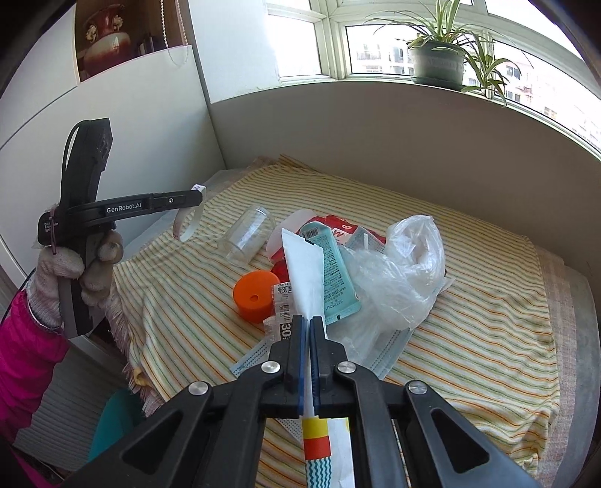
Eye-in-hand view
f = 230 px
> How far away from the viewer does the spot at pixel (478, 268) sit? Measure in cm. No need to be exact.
I'd estimate 21 centimetres.
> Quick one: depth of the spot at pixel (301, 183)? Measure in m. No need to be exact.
The depth is 0.40 metres.
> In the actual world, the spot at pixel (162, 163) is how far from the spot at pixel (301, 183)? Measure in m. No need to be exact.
Best guess: 0.36 metres.
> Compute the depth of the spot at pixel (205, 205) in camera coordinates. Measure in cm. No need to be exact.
40 centimetres or so.
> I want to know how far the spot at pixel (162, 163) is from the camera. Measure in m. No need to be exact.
Close to 0.45 metres.
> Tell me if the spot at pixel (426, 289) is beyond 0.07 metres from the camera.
Yes
